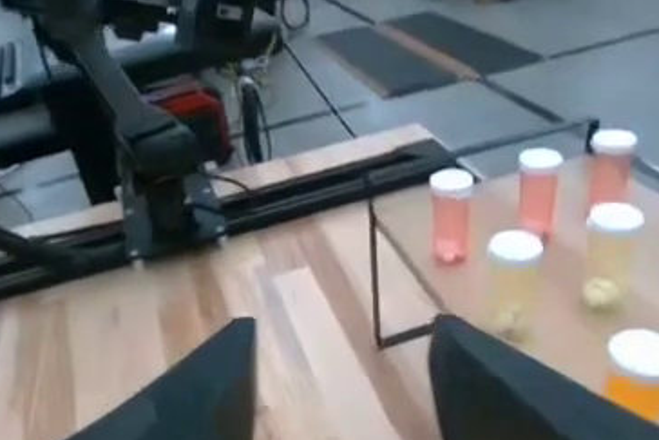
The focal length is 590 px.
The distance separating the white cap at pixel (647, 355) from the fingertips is 187 mm.
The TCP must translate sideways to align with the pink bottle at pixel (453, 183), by 98 mm to the right.
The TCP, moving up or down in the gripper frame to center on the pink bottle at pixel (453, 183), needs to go 46 mm down.
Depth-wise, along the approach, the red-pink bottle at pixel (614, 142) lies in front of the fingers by 285 mm.
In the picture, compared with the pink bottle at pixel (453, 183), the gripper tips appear lower.
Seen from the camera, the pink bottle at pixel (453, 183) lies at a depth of 390 mm.
